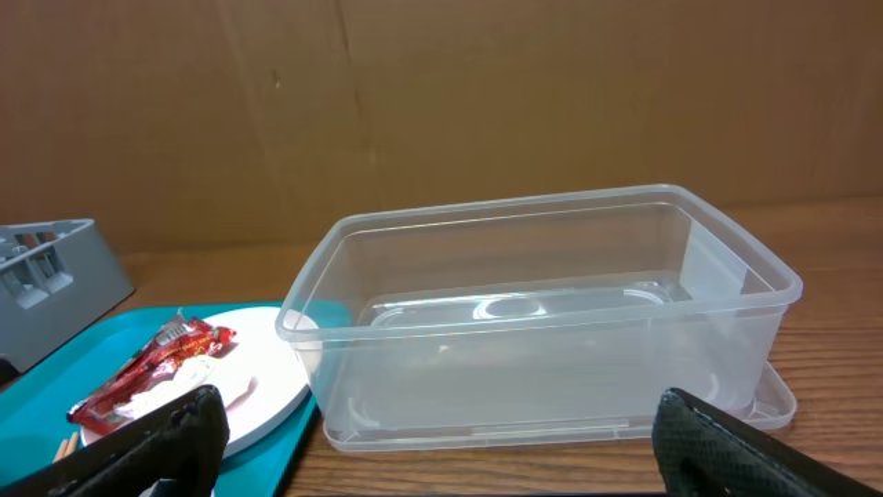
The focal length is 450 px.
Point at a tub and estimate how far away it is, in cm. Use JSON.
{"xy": [553, 318], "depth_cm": 25.1}
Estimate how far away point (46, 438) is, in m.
0.36
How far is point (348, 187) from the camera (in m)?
0.63
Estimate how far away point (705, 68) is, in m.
0.51
